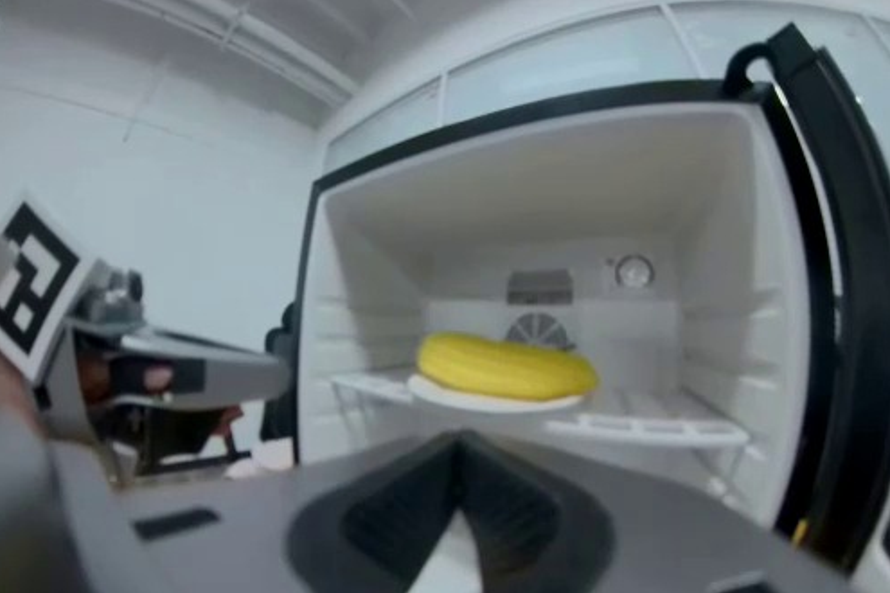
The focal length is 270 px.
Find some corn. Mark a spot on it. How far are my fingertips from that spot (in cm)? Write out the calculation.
Where the fingertips would meet: pixel (439, 430), depth ≈ 10.7 cm
Corn: pixel (461, 362), depth ≈ 20.2 cm
Forward = object depth − fingertip depth = 20.2 − 10.7 = 9.5 cm
Right of the fingertips ≈ 1.1 cm
Down from the fingertips ≈ -0.8 cm
Straight-line distance = √(forward² + right² + down²) = √(9.5² + 1.1² + (-0.8)²) = 9.6 cm
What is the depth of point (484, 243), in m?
0.360
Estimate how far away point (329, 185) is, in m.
0.248
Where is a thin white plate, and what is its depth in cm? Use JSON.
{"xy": [509, 407], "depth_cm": 17.0}
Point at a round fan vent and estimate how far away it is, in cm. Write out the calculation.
Pixel: (542, 329)
Edge pixels: (513, 325), (566, 333)
Span in the image = √((566 − 513)² + (333 − 325)²) = 54 px
Actual span ≈ 6.7 cm
Depth = focal length × actual span ÷ span in the image = 270 × 6.7 ÷ 54 = 33.5 cm
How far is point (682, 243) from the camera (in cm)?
23.0
